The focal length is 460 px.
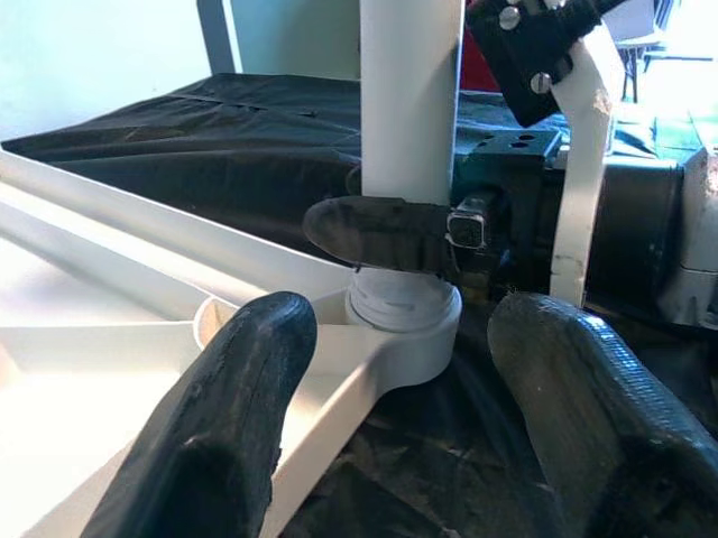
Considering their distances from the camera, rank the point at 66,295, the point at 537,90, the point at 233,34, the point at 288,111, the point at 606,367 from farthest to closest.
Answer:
the point at 233,34
the point at 288,111
the point at 66,295
the point at 537,90
the point at 606,367

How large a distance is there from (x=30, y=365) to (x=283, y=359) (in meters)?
0.226

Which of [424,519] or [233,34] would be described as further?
[233,34]

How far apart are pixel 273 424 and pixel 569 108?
11.0cm

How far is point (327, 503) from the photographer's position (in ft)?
0.594

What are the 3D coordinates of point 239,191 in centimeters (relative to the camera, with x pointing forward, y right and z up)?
(37.9, -9.9, 6.4)

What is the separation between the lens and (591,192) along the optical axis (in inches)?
4.81

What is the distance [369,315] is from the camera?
0.212 metres

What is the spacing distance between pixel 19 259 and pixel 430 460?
0.338 m

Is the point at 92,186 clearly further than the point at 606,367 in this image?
Yes

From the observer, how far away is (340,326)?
0.211 m

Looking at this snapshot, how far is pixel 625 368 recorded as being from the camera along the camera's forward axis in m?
0.065

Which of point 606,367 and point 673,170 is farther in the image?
point 673,170

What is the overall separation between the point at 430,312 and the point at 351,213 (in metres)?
0.062

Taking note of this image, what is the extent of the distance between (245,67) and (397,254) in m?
0.814

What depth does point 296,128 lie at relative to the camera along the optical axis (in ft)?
1.782

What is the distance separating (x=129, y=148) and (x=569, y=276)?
0.492 meters

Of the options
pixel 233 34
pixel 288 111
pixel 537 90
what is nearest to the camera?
pixel 537 90

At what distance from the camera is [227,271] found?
29.8cm

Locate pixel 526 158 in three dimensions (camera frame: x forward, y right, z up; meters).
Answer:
(0.151, 0.056, 0.036)

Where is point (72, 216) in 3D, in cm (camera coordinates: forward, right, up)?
(37.6, -23.6, 4.3)

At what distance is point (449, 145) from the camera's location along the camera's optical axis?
0.592 ft

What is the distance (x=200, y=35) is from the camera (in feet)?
2.579
